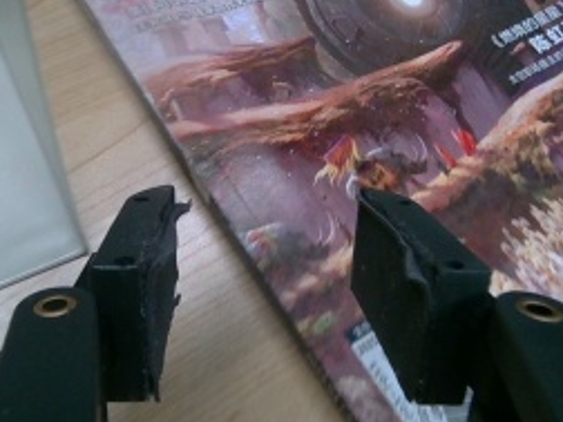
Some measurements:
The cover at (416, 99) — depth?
Roughly 17.7 cm
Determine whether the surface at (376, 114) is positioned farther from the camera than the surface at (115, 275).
Yes
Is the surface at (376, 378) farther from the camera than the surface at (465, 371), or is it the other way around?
The surface at (376, 378)
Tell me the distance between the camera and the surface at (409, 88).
Roughly 17.9 cm
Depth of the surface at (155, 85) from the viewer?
Roughly 15.1 cm
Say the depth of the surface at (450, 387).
Roughly 7.5 cm
